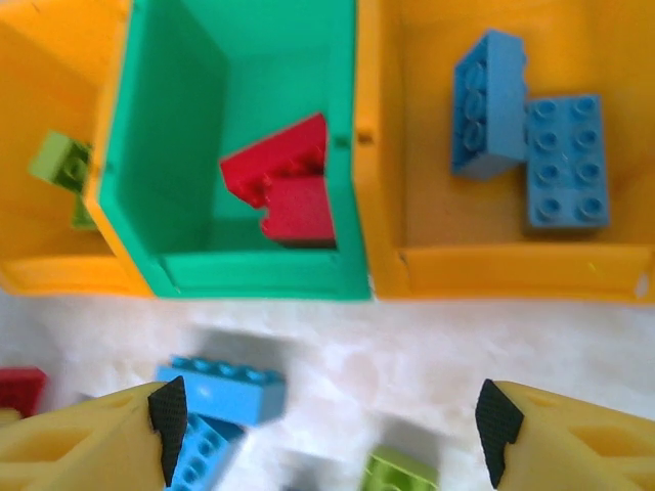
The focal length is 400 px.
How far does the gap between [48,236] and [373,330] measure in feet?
0.73

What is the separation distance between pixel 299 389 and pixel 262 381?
0.03 metres

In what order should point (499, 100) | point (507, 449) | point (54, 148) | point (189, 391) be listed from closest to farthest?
point (507, 449), point (499, 100), point (189, 391), point (54, 148)

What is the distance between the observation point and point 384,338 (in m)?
0.21

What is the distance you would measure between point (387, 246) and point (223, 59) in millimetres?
190

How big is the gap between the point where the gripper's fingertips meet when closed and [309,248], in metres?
0.12

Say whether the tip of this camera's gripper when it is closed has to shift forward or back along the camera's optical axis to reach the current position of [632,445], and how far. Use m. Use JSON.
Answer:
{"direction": "back", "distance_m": 0.027}

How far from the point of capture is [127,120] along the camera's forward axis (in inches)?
7.49

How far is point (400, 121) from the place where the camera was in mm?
207

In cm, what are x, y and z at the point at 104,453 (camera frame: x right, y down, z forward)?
(-3.5, 3.2, 6.3)

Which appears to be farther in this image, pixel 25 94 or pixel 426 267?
pixel 25 94

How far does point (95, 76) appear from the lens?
296 millimetres

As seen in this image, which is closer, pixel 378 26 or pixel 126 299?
pixel 378 26

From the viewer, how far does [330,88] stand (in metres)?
0.16

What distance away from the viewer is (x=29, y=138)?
0.26 metres

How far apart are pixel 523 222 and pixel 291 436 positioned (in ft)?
0.54

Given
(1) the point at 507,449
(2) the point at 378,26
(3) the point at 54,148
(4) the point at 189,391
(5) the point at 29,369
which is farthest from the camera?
(5) the point at 29,369

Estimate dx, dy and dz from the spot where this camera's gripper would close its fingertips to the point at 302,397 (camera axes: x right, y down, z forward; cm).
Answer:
(-1.4, 4.5, 12.6)

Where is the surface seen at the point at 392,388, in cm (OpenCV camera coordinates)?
(3.3, 7.1, 20.6)

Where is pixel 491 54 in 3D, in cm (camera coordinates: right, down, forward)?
(7.6, -9.1, 18.5)

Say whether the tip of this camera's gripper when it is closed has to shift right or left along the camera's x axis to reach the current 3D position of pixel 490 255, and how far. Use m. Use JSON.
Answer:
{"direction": "right", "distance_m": 0.065}

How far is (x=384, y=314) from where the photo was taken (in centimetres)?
21.5

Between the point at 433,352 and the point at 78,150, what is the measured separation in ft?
0.81

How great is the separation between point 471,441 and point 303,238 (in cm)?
12.6

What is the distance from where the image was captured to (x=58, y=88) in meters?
0.28

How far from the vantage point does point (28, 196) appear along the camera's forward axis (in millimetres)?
255

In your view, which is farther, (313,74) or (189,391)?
(313,74)
